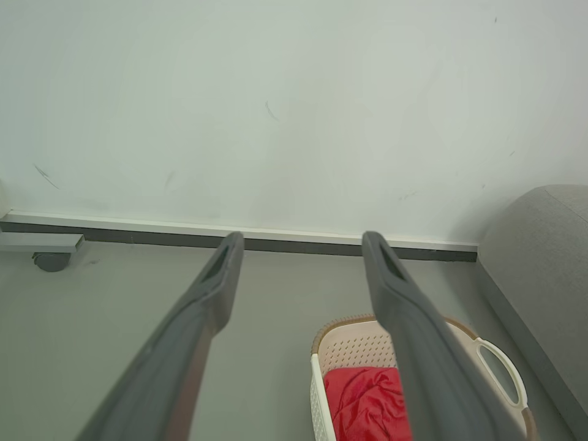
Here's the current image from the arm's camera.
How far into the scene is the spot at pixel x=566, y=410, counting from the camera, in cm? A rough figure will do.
Somewhere near 50 centimeters.
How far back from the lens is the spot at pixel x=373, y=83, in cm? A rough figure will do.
About 62 centimeters.
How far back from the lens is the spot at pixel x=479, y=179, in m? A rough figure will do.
The camera is 0.77 meters from the spot at pixel x=479, y=179.
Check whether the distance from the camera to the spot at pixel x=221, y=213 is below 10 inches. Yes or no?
no
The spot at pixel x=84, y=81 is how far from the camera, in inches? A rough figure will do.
Roughly 22 inches.
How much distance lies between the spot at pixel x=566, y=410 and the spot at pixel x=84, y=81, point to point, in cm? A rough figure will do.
Just about 111 centimeters.
